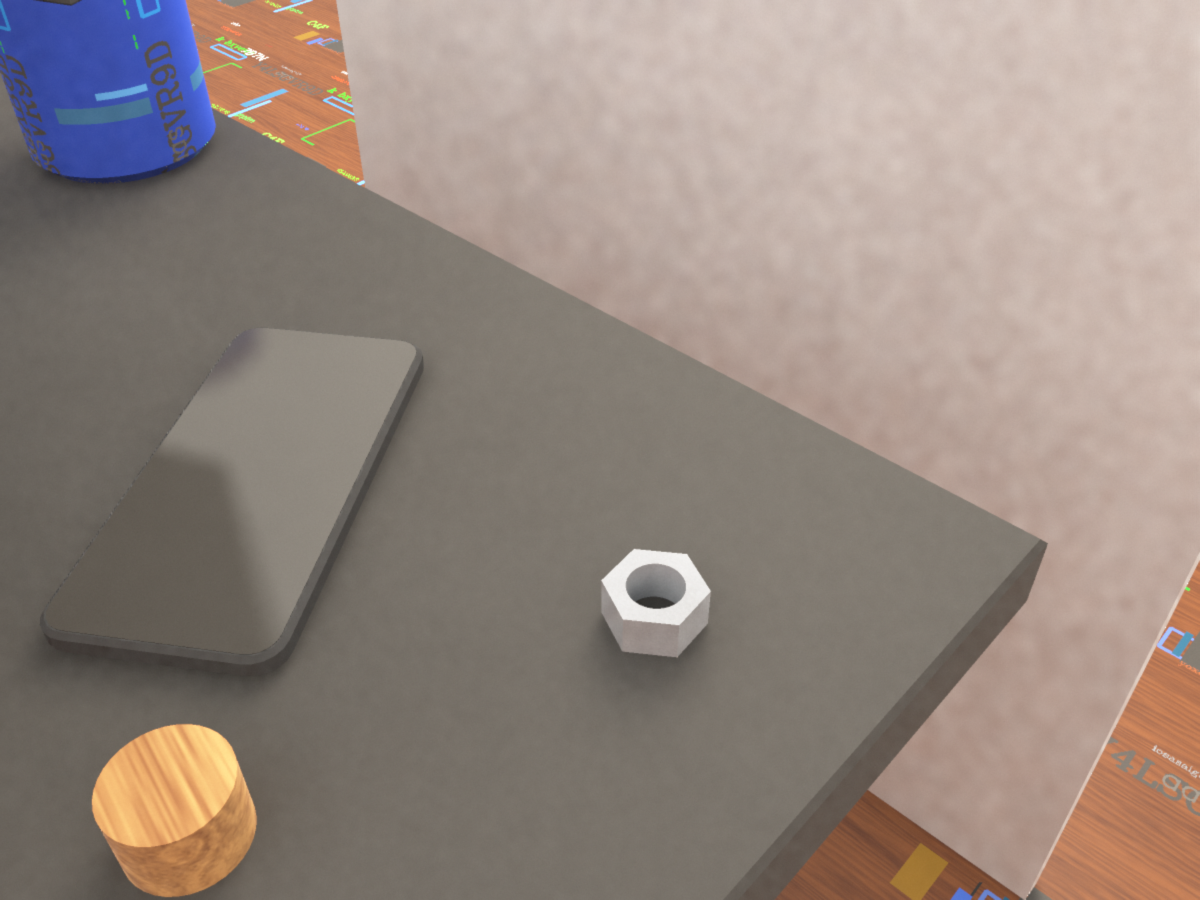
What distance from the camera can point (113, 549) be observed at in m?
0.32

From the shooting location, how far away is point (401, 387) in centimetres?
37.8

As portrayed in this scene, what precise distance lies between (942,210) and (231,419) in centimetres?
43.7

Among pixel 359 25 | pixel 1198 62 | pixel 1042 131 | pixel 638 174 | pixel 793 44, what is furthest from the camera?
pixel 359 25

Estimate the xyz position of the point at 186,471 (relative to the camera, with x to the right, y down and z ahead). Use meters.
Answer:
(-0.128, 0.007, 0.346)

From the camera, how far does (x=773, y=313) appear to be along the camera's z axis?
77.2 centimetres

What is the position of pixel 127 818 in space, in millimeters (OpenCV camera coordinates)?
(-102, 80, 243)

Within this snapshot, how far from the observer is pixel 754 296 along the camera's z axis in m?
0.78

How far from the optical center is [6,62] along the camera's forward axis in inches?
18.50

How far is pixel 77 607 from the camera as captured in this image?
0.30 metres

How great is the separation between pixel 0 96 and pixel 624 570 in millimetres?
464

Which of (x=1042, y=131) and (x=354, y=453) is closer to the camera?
(x=354, y=453)

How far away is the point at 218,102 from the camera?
2039 millimetres

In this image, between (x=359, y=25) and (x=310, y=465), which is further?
(x=359, y=25)

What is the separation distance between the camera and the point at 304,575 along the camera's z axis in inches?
12.35

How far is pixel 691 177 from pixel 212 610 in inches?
21.22

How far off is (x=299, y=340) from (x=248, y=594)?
0.12 m
